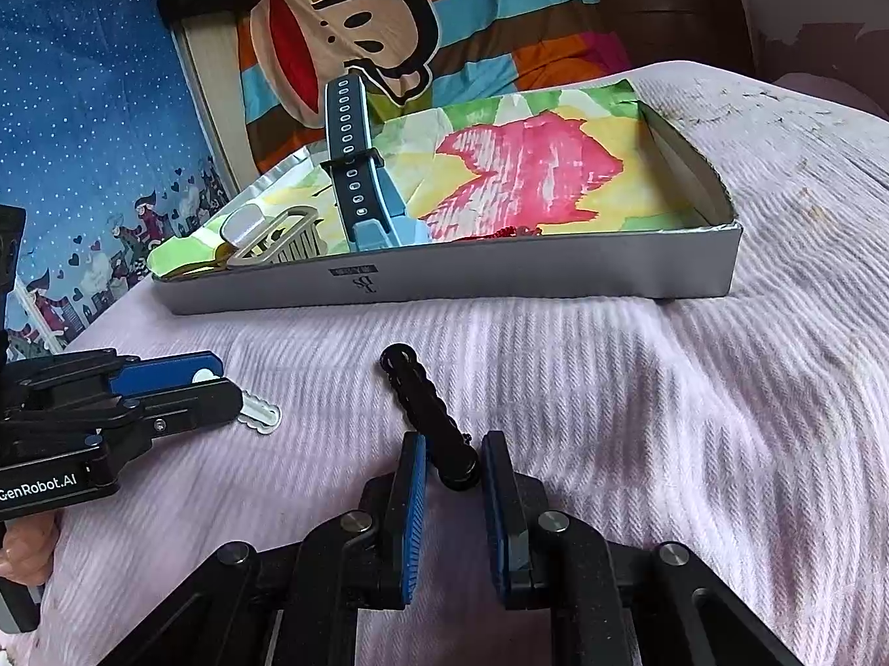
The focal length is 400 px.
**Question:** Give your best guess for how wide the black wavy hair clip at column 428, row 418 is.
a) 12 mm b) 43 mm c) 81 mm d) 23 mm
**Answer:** a

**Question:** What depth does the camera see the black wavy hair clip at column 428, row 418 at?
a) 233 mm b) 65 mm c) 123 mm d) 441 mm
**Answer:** c

